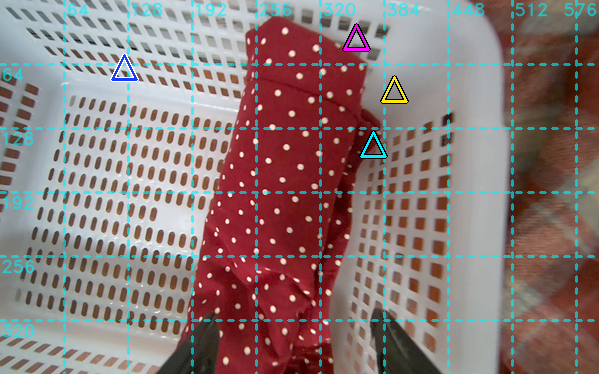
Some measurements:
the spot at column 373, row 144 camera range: 18.3 centimetres
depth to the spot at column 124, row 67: 19.7 centimetres
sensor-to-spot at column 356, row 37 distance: 14.4 centimetres
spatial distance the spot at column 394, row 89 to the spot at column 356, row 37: 4.4 centimetres
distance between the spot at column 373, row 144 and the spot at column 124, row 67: 20.5 centimetres
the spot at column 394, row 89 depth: 16.7 centimetres
